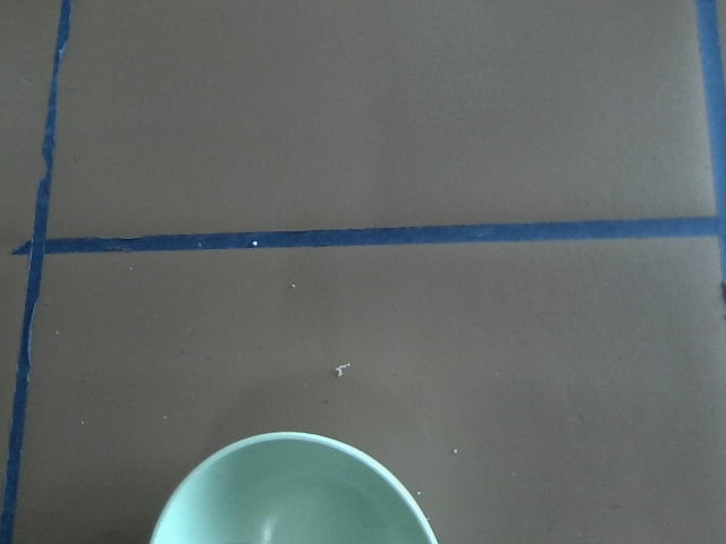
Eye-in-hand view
Operator: Is it the spot at pixel (303, 232) or the spot at pixel (634, 473) that's farther from the camera? Tell me briefly.
Robot: I think the spot at pixel (303, 232).
Operator: what is distance of the spot at pixel (104, 404) to the camera
[centimeters] Tell me briefly.
Robot: It's 31.7 cm away.
Operator: Can you tell how far the spot at pixel (432, 312) is from the camera (centimeters)? Tell me briefly.
Robot: 28.8 cm, roughly.
